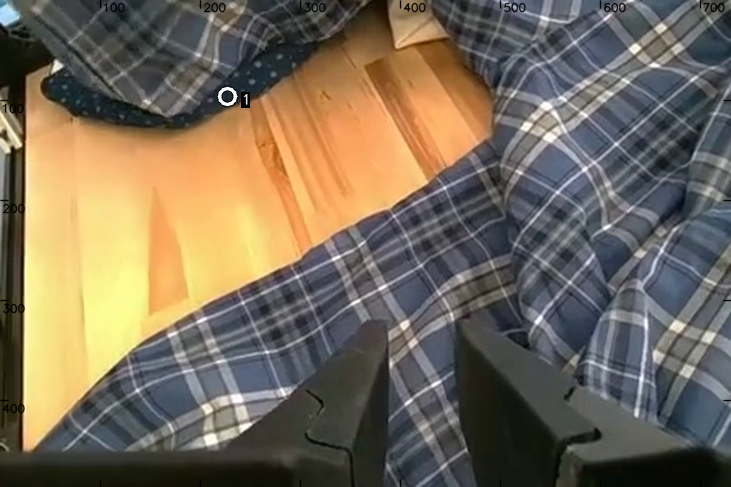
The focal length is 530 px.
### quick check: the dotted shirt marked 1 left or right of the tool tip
left

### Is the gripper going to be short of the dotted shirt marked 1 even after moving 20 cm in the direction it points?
yes

